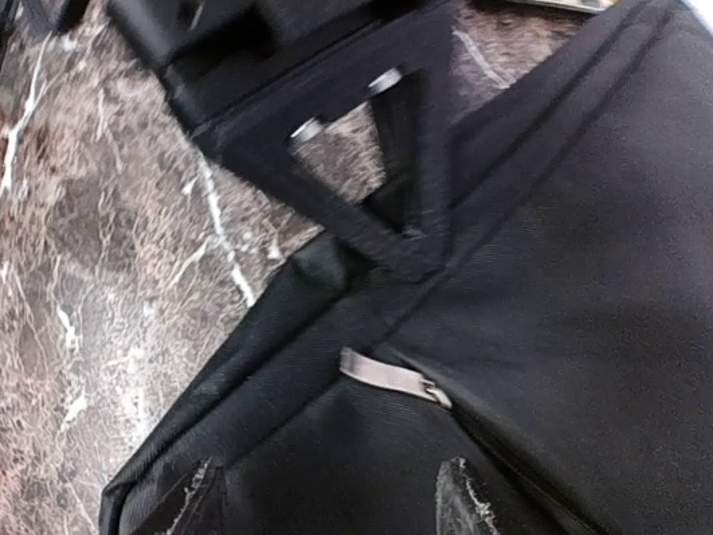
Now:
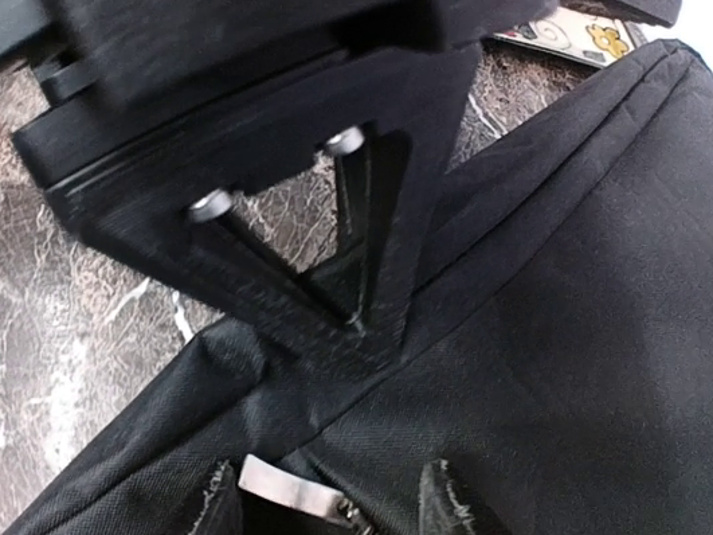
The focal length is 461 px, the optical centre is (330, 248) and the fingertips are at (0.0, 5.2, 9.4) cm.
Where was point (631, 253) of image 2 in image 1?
[632, 168]
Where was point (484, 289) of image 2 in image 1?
[507, 203]
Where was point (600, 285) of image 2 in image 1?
[607, 196]
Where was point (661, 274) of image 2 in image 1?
[661, 185]
